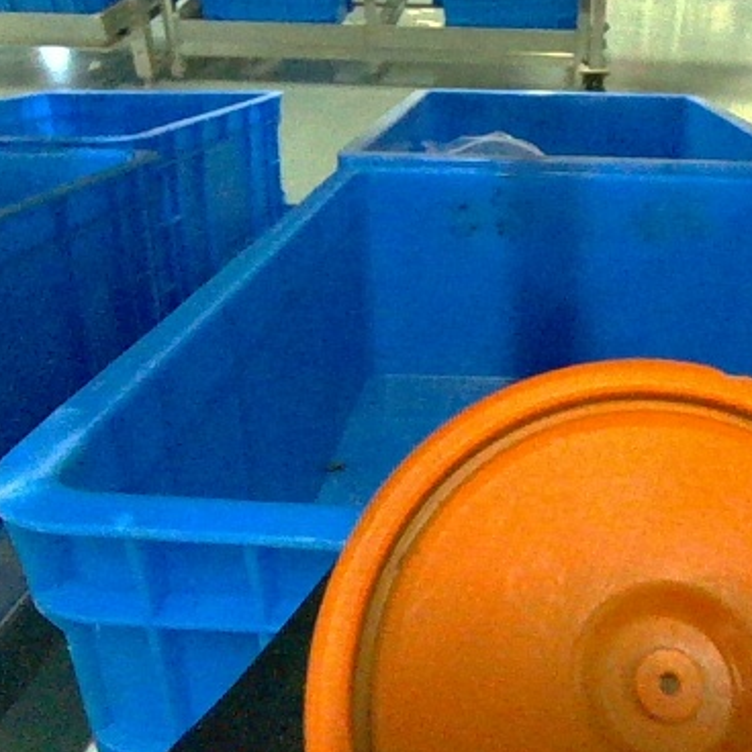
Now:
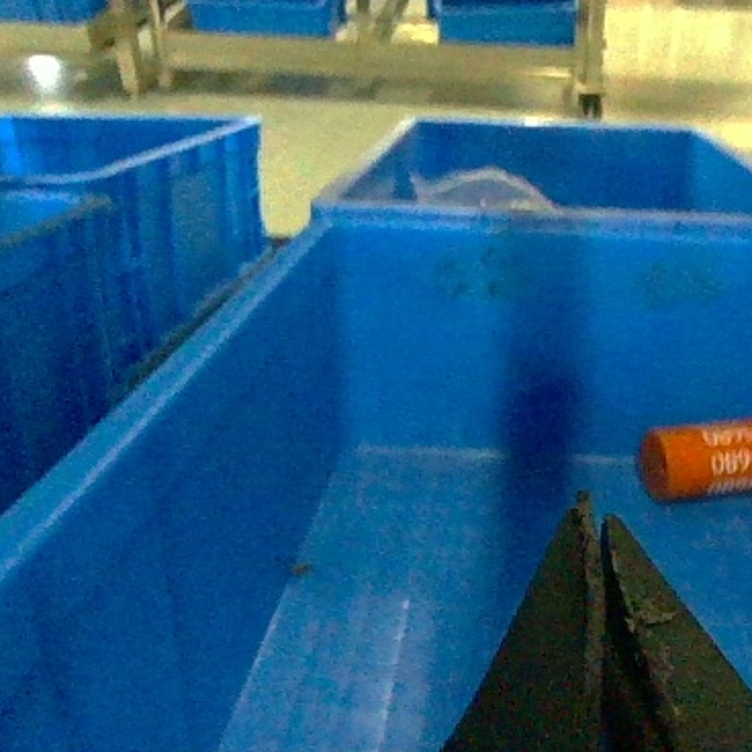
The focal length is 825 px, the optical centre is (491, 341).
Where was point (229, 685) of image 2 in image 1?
hidden
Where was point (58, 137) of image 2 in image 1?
[89, 114]
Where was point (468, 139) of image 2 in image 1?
[476, 109]
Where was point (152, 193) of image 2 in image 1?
[188, 155]
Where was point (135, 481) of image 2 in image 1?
[220, 341]
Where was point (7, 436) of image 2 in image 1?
[78, 355]
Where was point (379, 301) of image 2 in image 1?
[400, 239]
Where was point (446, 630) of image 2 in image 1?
hidden
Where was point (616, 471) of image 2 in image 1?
hidden
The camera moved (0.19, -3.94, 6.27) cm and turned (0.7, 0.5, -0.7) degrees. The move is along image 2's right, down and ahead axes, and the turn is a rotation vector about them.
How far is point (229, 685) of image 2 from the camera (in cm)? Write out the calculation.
Same point in image 1: hidden, so can't triangulate
Depth by eye ≈ 34.4 cm
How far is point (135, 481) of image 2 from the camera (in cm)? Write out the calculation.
Same point in image 1: (220, 341)
Lens distortion: small
With the camera's turn undone = (220, 341) rotated by (-0.7, -0.5, 0.7) degrees = (212, 348)
Disparity in y = 348 − 481 = -133 px
Pixels from centre = 348 − 341 = 7 px
Depth = (focal length × move down − pixels from centre × move ahead) / disparity = (825 × (-3.94) − 7 × 6.27) / (-133) = (-3250.5 − 43.89) / (-133) = -3294.39 / (-133) = 24.8 cm
